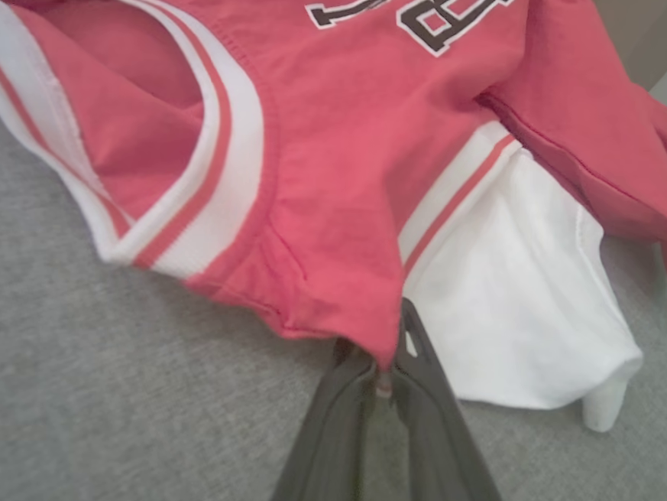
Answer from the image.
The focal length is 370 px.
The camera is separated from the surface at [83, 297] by 10.2 cm.
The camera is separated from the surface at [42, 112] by 12.0 cm.
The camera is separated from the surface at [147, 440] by 8.5 cm.
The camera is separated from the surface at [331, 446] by 6.1 cm.
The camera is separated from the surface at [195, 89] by 14.2 cm.
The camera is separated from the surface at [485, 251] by 13.5 cm.
